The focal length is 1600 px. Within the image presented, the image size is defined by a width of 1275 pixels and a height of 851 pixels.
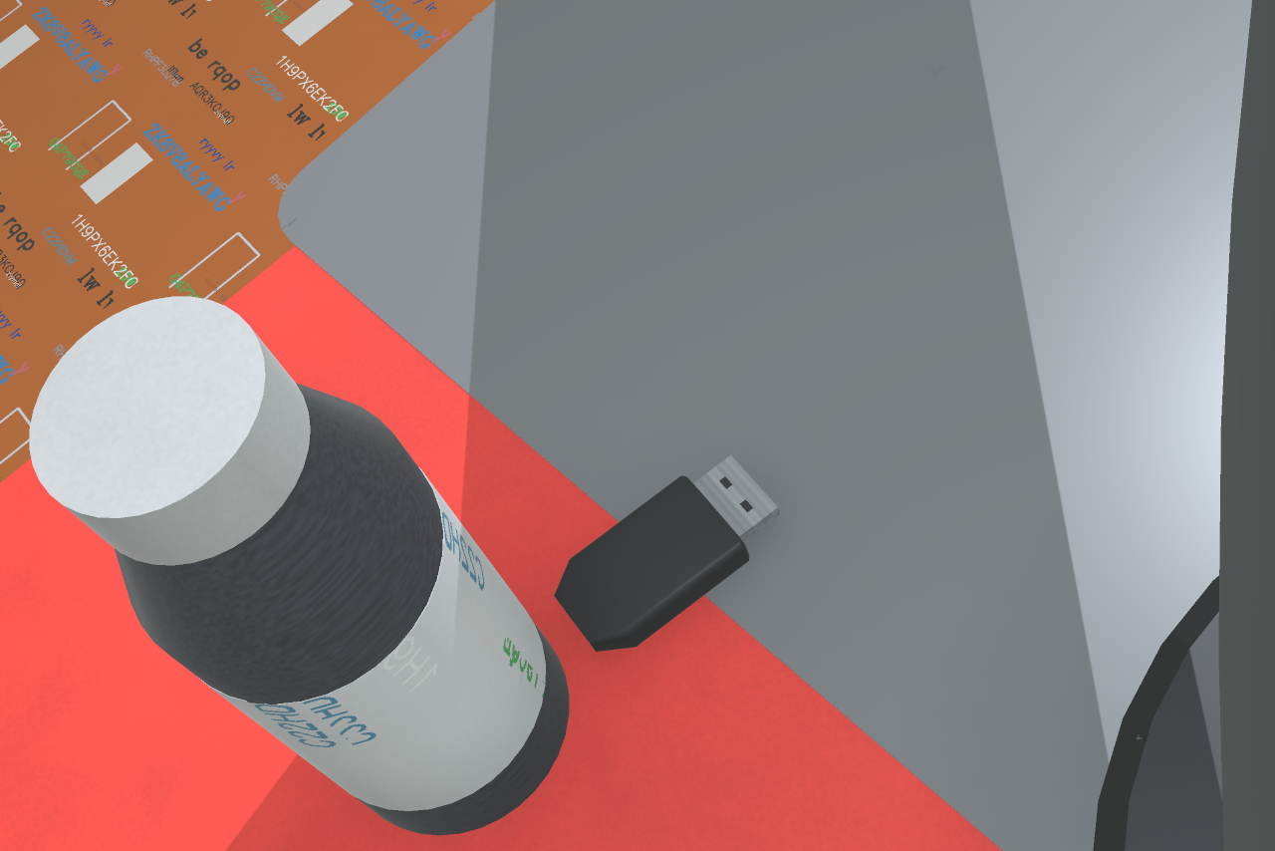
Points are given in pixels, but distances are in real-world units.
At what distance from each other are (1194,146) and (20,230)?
1425mm

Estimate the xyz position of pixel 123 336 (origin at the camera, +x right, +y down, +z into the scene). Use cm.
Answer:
(-6.2, -1.1, 19.4)

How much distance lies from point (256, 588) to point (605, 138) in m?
0.168

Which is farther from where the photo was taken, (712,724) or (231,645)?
(712,724)

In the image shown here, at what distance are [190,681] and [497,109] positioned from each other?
138 millimetres

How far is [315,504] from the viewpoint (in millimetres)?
198

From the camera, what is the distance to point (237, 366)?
18.7 cm

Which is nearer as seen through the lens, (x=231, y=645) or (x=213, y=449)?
(x=213, y=449)

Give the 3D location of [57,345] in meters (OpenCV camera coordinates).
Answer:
(-0.527, -0.073, 1.455)

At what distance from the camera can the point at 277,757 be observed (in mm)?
286

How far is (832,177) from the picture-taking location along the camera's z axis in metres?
0.320

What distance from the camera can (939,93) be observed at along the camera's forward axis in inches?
12.75

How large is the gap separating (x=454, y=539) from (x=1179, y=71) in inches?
7.04

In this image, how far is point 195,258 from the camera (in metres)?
1.467

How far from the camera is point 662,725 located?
27.2 centimetres

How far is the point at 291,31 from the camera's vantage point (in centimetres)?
158.7

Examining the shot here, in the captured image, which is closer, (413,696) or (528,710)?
(413,696)

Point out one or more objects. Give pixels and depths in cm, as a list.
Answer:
- plug [663, 556]: 27.9 cm
